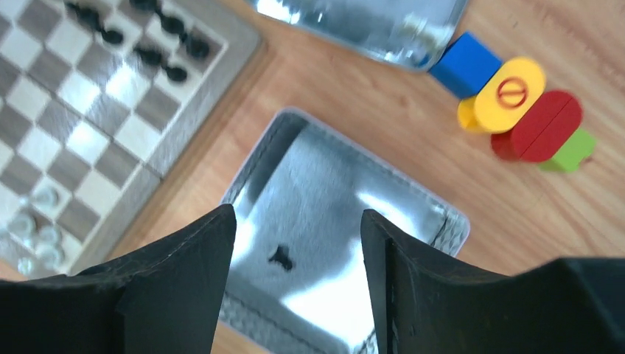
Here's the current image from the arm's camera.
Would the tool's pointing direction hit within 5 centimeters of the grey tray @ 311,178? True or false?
False

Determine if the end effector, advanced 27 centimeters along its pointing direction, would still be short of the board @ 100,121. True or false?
False

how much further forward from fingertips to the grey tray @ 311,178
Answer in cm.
9.6

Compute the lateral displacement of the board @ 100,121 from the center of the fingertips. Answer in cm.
left by 16.9

